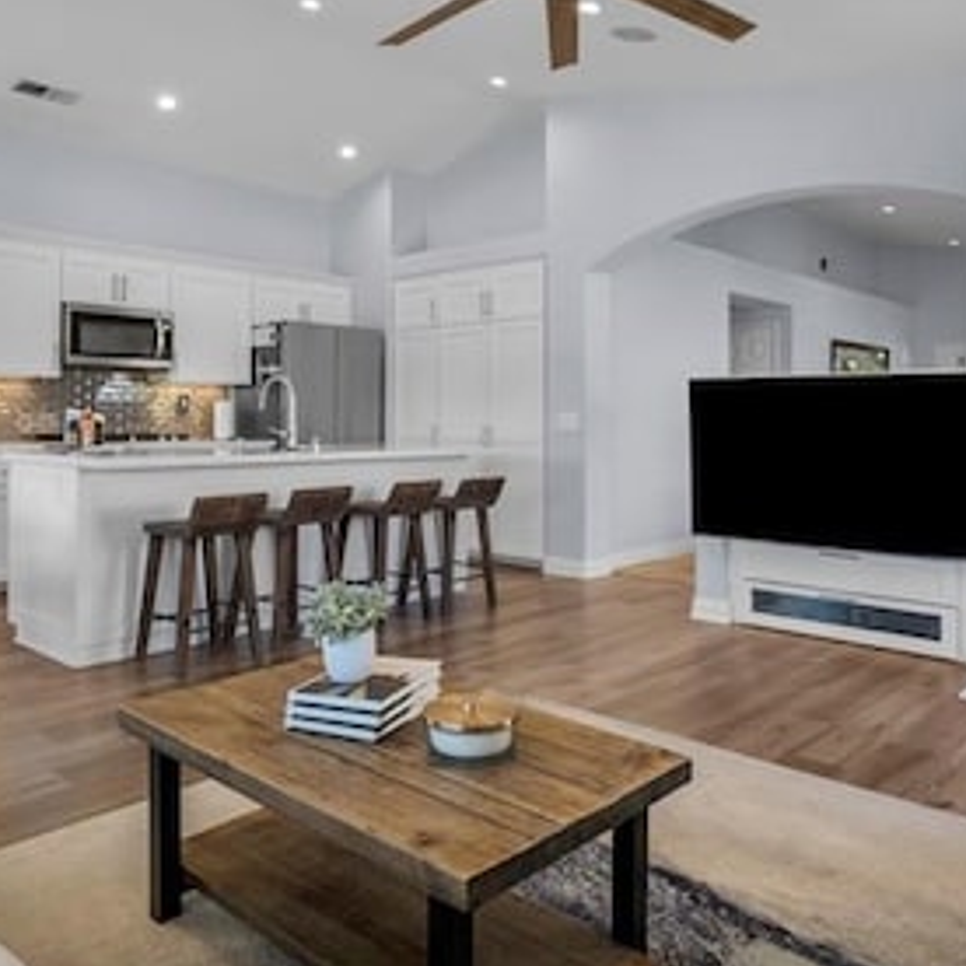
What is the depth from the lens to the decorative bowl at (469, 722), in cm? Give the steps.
Edge pixels: (424, 726), (514, 726)
Physical span across the line of sight ≈ 18.1 cm
Span in pixels = 514 - 424 = 90 px
Focal length ≈ 960 px
Distance from the camera = focal length × physical span / span in pixels = 960 × 18.1 / 90 = 193.1 cm
